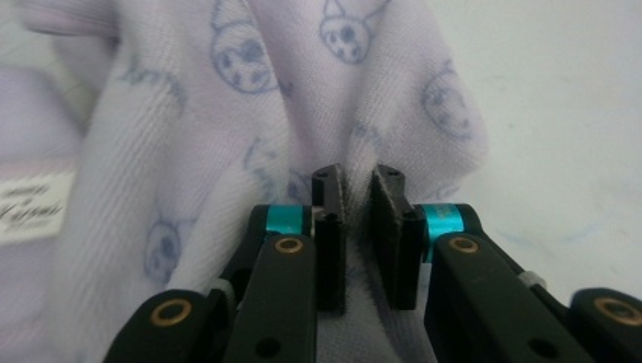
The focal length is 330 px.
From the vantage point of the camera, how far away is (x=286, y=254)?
67 mm

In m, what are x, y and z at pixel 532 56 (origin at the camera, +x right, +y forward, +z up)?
(0.102, 0.158, 0.060)

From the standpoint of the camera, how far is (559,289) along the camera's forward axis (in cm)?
12.2

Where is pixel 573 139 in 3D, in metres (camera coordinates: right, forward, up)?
(0.110, 0.143, 0.018)

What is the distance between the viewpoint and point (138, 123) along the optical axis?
0.096m

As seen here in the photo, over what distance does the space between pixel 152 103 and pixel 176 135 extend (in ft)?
0.041

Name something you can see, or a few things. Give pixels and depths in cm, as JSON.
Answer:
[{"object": "towel", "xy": [227, 97], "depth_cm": 11.8}, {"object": "white label", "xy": [31, 206], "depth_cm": 10.9}]

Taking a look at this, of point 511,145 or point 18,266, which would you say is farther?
point 511,145

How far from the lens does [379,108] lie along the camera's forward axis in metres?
0.112

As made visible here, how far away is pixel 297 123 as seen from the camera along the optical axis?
0.126 meters

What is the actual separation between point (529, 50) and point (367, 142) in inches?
4.38

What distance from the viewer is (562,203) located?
0.133 metres

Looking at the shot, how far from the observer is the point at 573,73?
15.4cm

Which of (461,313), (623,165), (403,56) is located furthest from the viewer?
(623,165)

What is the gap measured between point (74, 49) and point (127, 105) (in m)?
0.065

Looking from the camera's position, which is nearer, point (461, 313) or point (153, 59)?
point (461, 313)

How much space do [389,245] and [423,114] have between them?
0.052m

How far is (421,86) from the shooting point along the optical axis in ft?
0.377
